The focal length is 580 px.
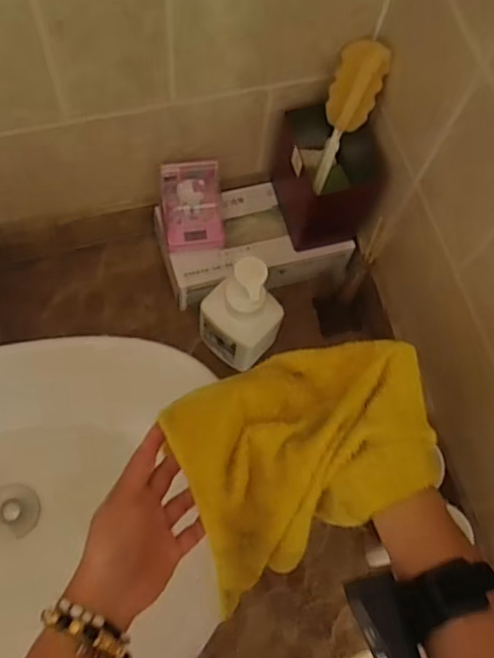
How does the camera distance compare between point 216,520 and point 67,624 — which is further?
point 216,520

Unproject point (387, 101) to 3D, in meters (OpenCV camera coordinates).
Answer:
(0.148, -0.237, 0.647)

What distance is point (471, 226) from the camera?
1.808ft

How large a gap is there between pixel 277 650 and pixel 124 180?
589 mm

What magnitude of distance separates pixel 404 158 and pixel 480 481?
35.5cm

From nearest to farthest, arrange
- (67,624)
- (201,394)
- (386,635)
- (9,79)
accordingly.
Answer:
(67,624) → (386,635) → (201,394) → (9,79)

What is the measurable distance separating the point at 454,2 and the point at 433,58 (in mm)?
51

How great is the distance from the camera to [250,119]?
71.6 cm

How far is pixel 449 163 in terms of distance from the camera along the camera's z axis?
56.7 cm

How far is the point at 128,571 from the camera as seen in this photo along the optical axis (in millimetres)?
376

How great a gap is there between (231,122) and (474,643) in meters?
0.589

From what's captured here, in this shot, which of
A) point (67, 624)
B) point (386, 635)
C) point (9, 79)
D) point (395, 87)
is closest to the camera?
point (67, 624)

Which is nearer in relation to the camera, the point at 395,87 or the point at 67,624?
the point at 67,624

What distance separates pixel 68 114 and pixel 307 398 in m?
0.381

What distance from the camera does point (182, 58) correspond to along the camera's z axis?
0.602 meters

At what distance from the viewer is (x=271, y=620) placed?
0.640m

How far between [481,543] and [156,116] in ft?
1.950

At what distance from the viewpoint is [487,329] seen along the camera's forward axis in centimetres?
56.1

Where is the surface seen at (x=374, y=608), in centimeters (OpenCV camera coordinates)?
(8.9, 19.5, 38.6)

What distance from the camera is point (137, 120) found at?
2.158 feet

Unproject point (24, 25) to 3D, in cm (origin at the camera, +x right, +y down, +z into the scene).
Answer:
(-18.9, -25.5, 51.8)

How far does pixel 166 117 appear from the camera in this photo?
66.7 cm

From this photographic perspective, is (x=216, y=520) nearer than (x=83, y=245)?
Yes
